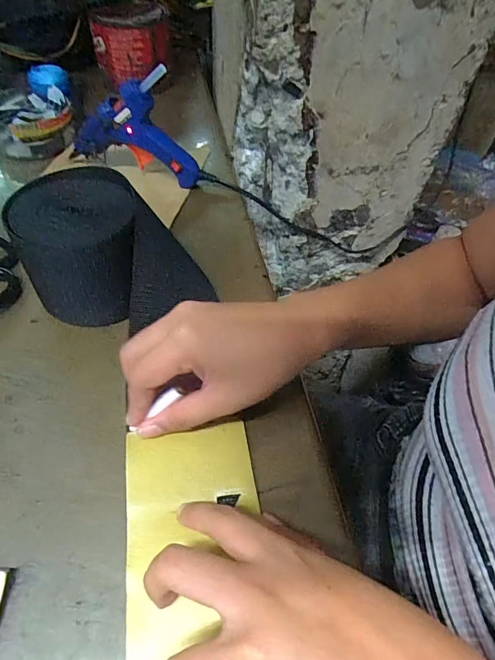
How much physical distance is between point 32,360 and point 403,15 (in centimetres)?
38.6

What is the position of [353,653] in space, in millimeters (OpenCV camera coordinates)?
(35, 107, 135)

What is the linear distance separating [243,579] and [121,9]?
29.59 inches

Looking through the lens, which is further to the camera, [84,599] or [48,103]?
[48,103]

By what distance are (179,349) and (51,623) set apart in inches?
5.91

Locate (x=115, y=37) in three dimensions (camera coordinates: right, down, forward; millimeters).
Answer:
(-176, -389, 541)

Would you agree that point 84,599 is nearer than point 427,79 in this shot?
Yes

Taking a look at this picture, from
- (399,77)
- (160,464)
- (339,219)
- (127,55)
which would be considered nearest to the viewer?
(160,464)

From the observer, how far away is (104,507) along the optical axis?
23.7 centimetres

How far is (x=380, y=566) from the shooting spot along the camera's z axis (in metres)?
0.32

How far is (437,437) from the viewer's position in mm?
212

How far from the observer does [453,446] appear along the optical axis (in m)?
0.20

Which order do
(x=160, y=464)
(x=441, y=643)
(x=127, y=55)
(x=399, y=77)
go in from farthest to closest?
(x=127, y=55) > (x=399, y=77) > (x=160, y=464) > (x=441, y=643)

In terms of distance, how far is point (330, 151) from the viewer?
1.302ft

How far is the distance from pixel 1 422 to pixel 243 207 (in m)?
0.29

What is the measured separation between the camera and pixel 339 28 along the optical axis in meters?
0.32

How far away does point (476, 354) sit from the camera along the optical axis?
0.20 metres

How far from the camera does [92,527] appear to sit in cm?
23.1

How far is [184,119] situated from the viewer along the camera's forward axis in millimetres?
646

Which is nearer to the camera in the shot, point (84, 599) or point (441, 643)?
point (441, 643)

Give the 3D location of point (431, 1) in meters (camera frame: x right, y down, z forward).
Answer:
(0.141, -0.251, 0.310)

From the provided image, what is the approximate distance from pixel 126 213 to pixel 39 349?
12.1cm

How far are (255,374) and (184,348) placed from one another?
0.145 feet
